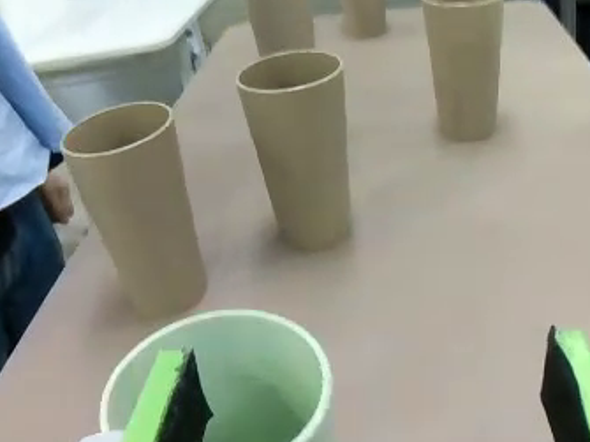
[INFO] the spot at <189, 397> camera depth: 13cm
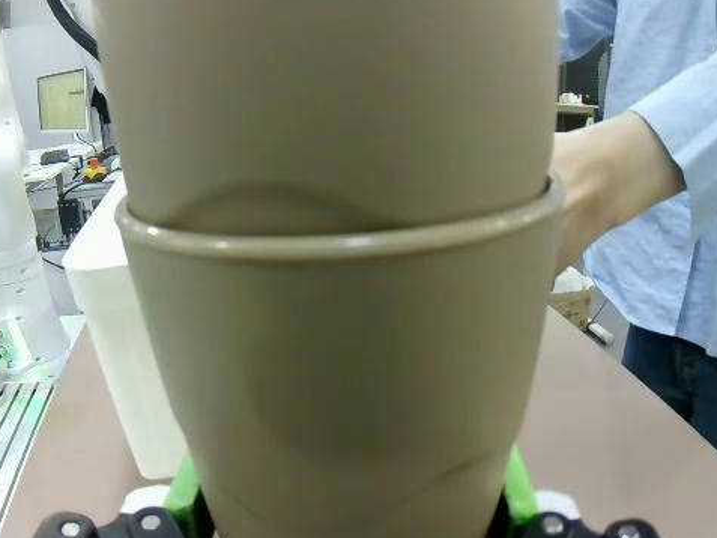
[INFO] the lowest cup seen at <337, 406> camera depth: 7cm
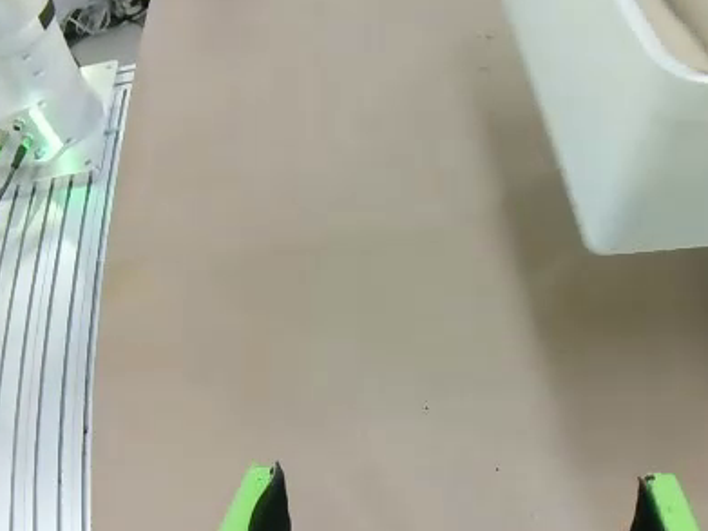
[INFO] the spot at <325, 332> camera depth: 54cm
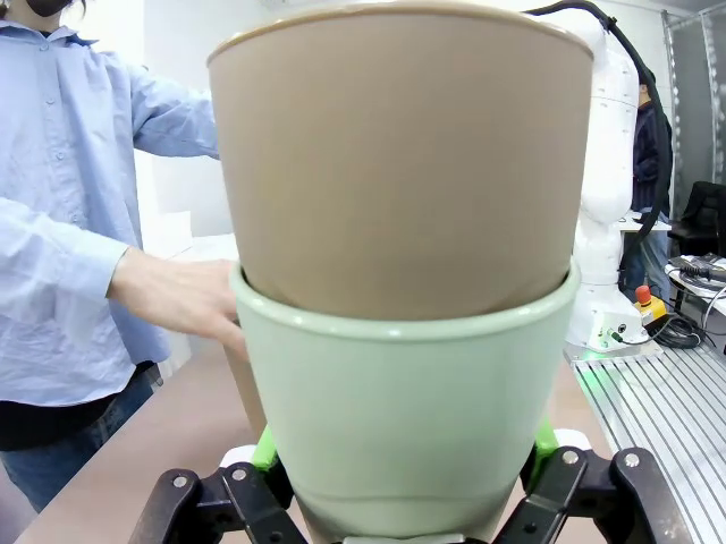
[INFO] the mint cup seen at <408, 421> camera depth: 7cm
